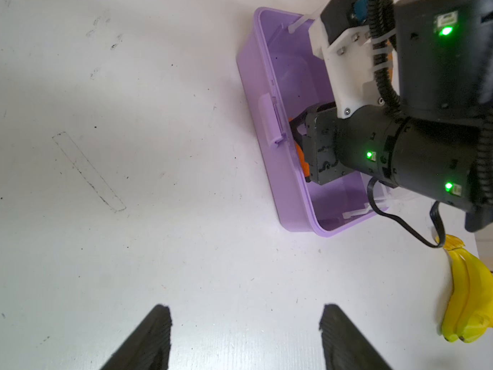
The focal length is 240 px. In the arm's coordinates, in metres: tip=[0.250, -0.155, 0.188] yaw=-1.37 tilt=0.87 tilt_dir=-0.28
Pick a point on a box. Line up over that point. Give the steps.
Box: pixel (276, 175)
Where the gripper would land: (159, 281)
Offset right in the picture ≈ 0.125 m
Offset up in the picture ≈ 0.114 m
Picture right, in the arm's axes = (cos(yaw), sin(yaw)) = (cos(-1.37), sin(-1.37)) = (0.199, -0.980)
Picture up, in the arm's axes = (-sin(yaw), cos(yaw)) = (0.980, 0.199)
Move = offset right × picture right + offset up × picture up = 0.125 × (0.199, -0.980) + 0.114 × (0.980, 0.199) = (0.137, -0.100) m
Goal = tip + move = (0.250, -0.155) + (0.137, -0.100) = (0.387, -0.255) m
Length of the move = √(0.137² + (-0.100)²) = 0.170 m
Lined up before the move (within 0.02 m)? 0.170 ≥ 0.02, so no
